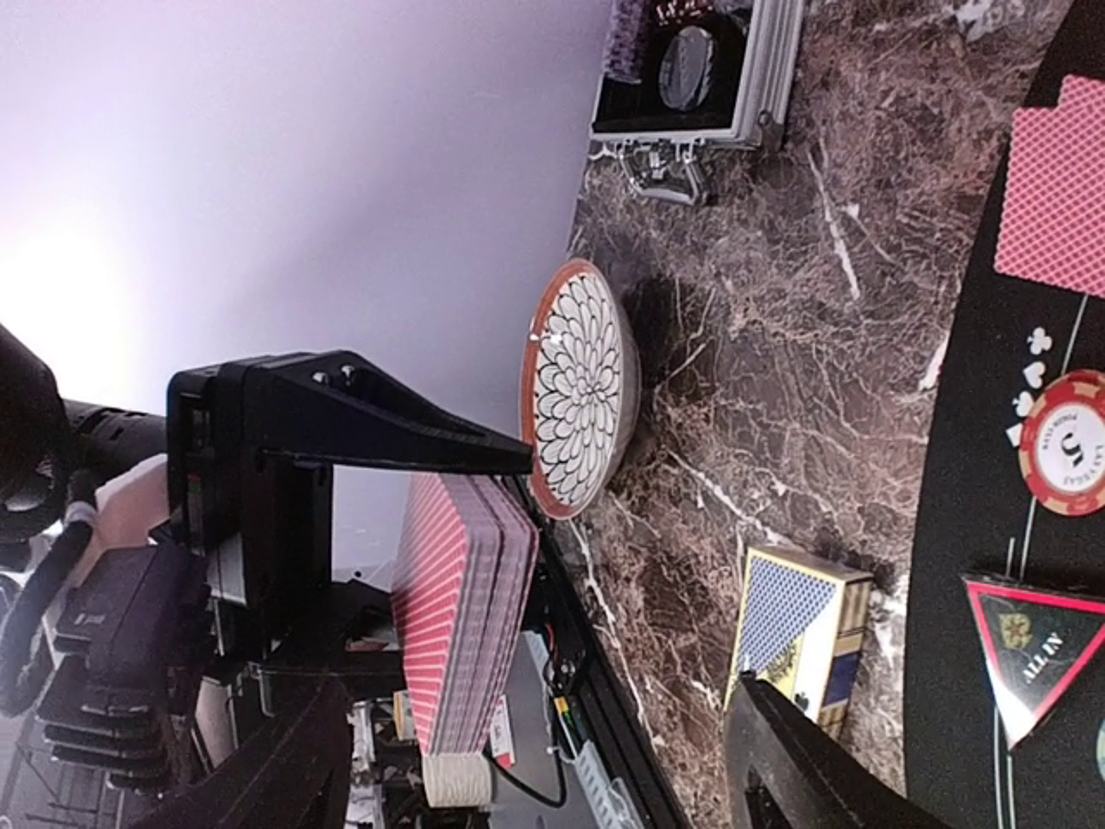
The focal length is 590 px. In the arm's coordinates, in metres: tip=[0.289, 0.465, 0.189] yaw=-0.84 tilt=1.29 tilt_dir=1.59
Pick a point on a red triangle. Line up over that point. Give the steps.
Red triangle: at (1022, 626)
Going straight down, the gripper lands at: (538, 715)
Gap right in the image ≈ 0.011 m
Gap up in the image ≈ -0.006 m (as if seen from straight overhead; perspective puts the point's pixel above the landing spot)
Image right, in the arm's axes = (cos(yaw), sin(yaw)) = (cos(-0.84), sin(-0.84)) = (0.667, -0.745)
Image up, in the arm's axes = (-sin(yaw), cos(yaw)) = (0.745, 0.667)
Move = gap right · image right + gap up · image up = 0.011 · (0.667, -0.745) + (-0.006) · (0.745, 0.667) = (0.003, -0.012) m
New position = tip + move = (0.289, 0.465) + (0.003, -0.012) = (0.292, 0.453) m
Distance to move = √(0.003² + (-0.012)²) = 0.012 m
Lined up before the move (within 0.02 m)? 0.012 < 0.02, so yes
